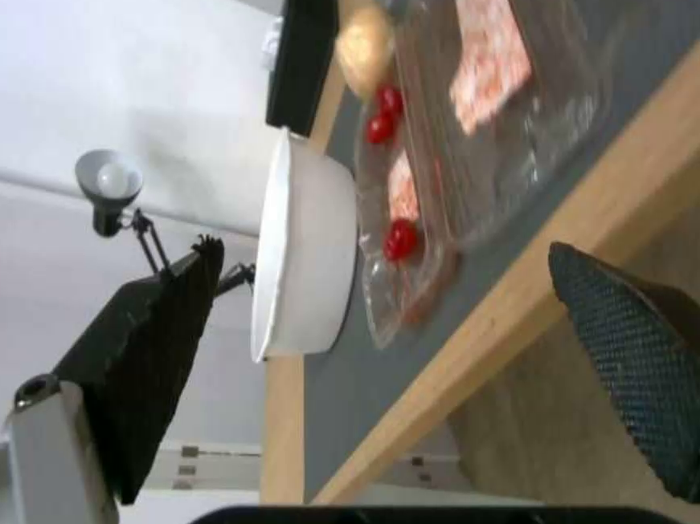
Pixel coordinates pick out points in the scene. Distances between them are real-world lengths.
Pixel <669, 109> and pixel <673, 447> are 12.3 centimeters apart.
Measured from the camera, pixel <673, 447> is 7.5 centimeters away.
The segment joining pixel <532, 322> and pixel <677, 428> has a length of 14.7 centimeters.
The z-distance from the camera to pixel <221, 452> is 118.0 centimeters.
By my estimate, pixel <669, 109> is 15.1 centimeters from the camera.
Pixel <620, 302> sits 9.0 centimeters from the camera.
The real-world distance between pixel <620, 302> and pixel <221, 452> is approximately 125.2 centimeters.
The camera's distance to pixel <677, 428> comes out to 7.4 centimeters.
